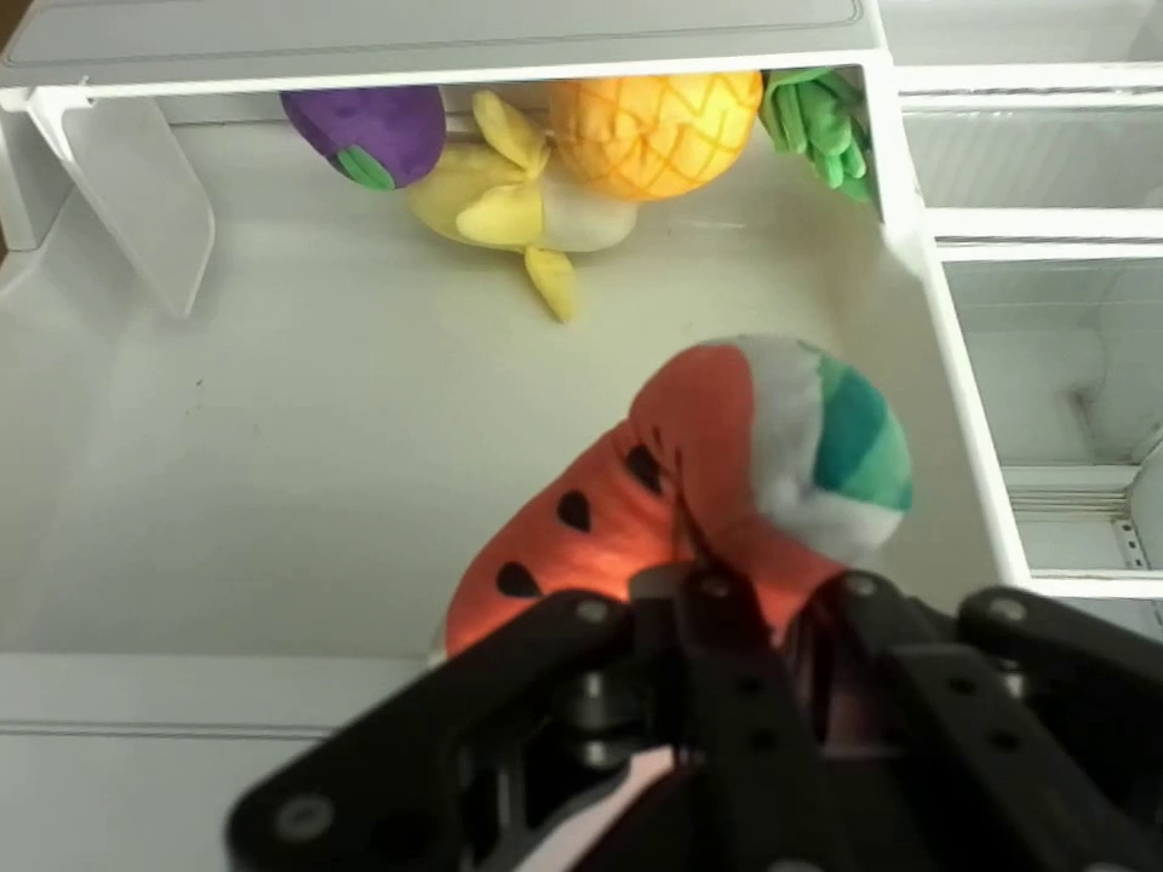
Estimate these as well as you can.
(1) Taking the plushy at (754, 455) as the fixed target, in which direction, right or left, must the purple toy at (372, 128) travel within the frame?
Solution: right
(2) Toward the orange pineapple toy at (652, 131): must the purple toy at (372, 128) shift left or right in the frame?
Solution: right
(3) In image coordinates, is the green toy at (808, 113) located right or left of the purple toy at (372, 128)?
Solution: right
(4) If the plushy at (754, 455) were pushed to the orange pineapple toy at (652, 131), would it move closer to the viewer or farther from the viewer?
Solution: farther
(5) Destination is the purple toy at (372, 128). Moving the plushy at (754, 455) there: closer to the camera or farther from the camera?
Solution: farther
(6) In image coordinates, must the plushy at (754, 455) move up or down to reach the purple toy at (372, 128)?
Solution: up
